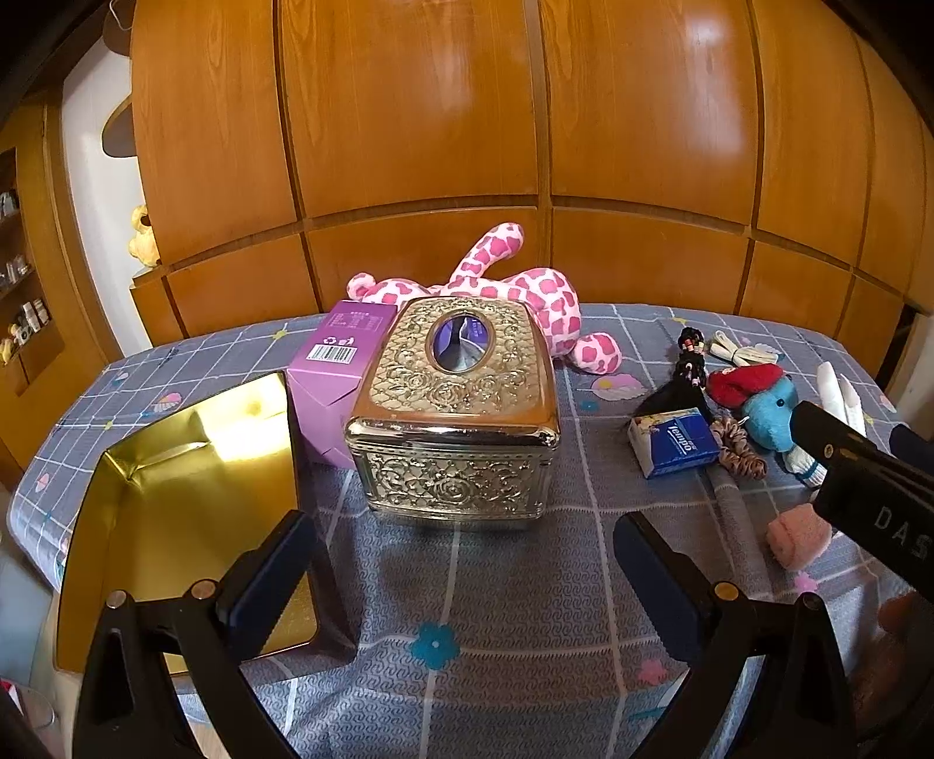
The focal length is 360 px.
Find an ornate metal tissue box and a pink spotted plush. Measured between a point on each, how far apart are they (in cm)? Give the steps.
Ornate metal tissue box: pixel (452, 428), depth ≈ 18.3 cm
Pink spotted plush: pixel (546, 291), depth ≈ 31.3 cm
Difference in the image plane ≈ 14.3 cm
Depth difference = 31.3 − 18.3 = 13.0 cm
Distance = √(difference in the image plane² + depth difference²) = √(14.3² + 13.0²) = 19.3 cm
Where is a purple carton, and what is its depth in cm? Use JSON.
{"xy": [326, 372], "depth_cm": 23.5}
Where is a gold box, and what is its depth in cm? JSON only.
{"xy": [196, 488], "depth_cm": 28.0}
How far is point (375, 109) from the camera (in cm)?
37.3
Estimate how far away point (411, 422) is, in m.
0.185
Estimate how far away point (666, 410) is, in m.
0.296
